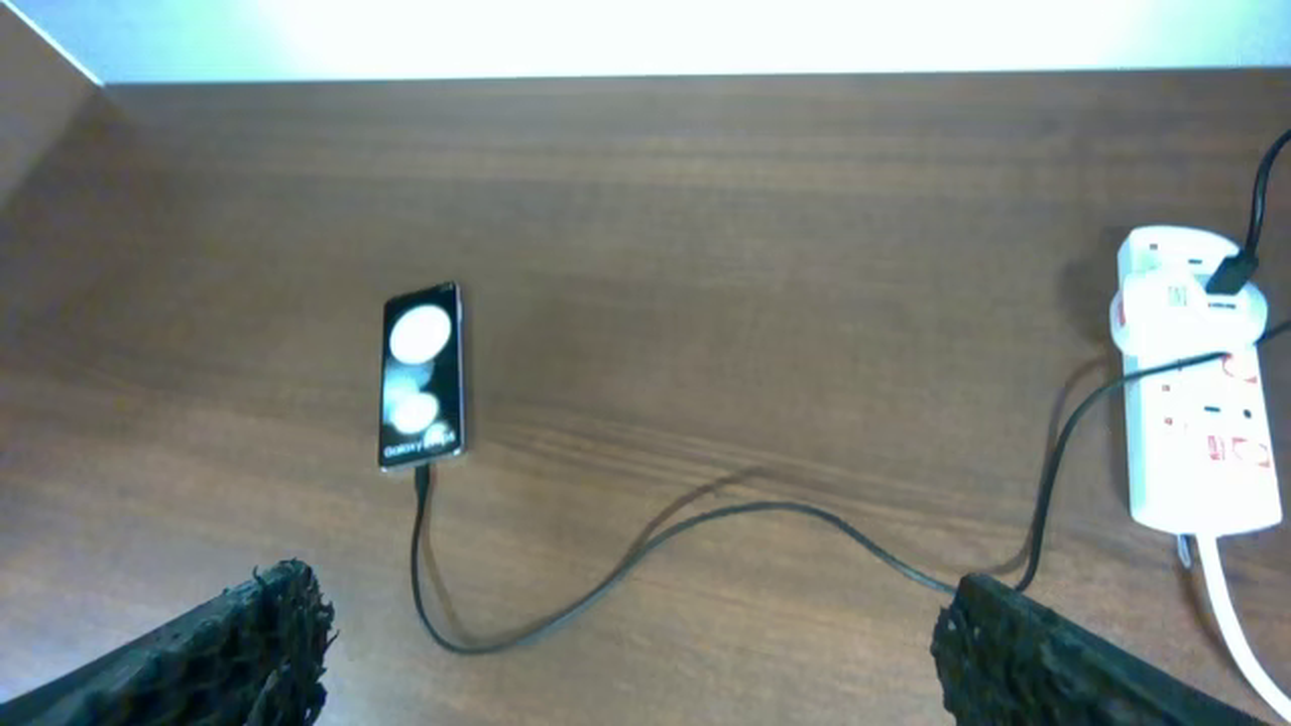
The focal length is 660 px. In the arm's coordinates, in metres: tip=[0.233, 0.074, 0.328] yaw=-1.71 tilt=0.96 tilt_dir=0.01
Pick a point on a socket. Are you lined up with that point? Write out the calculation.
Socket: at (1199, 442)
Spot straight below the gripper: (757, 698)
Gap right in the image ~ 0.265 m
Gap up in the image ~ 0.129 m
Image right, in the arm's axes = (cos(yaw), sin(yaw)) = (cos(-1.71), sin(-1.71)) = (-0.139, -0.990)
Image up, in the arm's axes = (-sin(yaw), cos(yaw)) = (0.990, -0.139)
Move = gap right * image right + gap up * image up = 0.265 * (-0.139, -0.990) + 0.129 * (0.990, -0.139) = (0.091, -0.280) m
Target = tip + move = (0.233, 0.074) + (0.091, -0.280) = (0.324, -0.206) m
Length of the move = sqrt(0.091**2 + (-0.280)**2) = 0.294 m
Lined up (within 0.02 m)? 0.294 >= 0.02, so no
